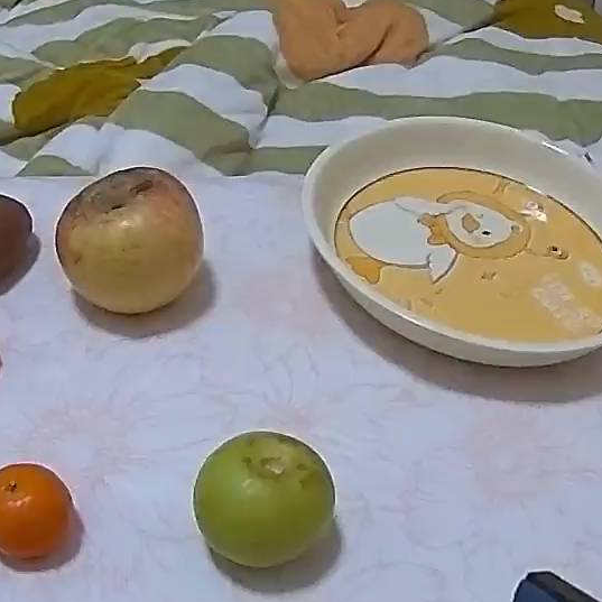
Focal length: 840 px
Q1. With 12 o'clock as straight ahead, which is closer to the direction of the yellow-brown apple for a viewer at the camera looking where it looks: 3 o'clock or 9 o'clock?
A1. 9 o'clock.

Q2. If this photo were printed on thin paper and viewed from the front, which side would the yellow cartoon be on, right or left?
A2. Right.

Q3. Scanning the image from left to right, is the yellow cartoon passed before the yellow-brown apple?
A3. No.

